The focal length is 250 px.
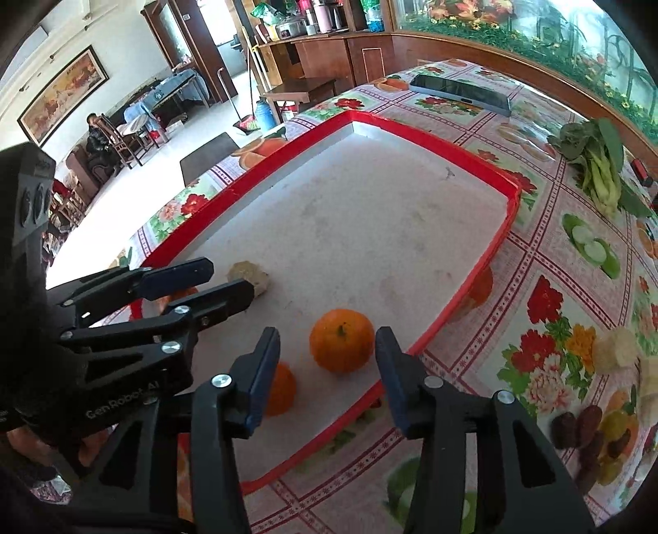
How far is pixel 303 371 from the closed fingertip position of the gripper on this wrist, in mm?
33

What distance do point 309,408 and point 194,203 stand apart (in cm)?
23.9

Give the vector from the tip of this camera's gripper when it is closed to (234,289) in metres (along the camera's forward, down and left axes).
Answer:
(0.001, -0.027, 0.051)

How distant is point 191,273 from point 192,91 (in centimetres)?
402.4

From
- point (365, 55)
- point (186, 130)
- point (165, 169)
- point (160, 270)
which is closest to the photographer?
point (160, 270)

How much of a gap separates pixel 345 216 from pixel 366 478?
0.187 metres

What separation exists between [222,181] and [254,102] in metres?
2.055

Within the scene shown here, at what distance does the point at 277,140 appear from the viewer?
27.4cm

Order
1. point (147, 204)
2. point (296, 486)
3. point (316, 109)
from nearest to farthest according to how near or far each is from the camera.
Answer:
point (296, 486) → point (316, 109) → point (147, 204)

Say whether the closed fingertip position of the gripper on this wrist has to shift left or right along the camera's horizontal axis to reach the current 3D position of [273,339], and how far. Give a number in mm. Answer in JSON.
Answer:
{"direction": "left", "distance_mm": 24}

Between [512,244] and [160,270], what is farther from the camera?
[512,244]

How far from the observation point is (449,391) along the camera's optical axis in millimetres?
70

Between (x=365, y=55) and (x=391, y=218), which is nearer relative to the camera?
(x=391, y=218)

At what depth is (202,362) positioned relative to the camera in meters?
0.160

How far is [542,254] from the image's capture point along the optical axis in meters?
0.147

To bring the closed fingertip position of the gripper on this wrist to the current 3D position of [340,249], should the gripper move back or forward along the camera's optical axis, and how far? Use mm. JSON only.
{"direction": "forward", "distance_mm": 55}

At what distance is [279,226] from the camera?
208 mm

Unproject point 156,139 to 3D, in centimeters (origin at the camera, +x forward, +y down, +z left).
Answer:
(250.3, -178.0, 227.9)

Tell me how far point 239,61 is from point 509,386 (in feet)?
15.788

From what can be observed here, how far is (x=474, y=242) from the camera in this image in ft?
0.536

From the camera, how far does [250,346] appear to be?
0.160 metres

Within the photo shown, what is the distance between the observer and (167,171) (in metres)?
1.977

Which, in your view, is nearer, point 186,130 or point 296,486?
point 296,486

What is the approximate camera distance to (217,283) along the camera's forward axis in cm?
19.2

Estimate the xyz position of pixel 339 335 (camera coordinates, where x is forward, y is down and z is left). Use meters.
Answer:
(0.124, 0.032, -0.007)

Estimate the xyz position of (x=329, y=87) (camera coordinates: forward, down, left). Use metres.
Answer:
(1.129, -1.011, -0.019)

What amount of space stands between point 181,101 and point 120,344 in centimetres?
433.2
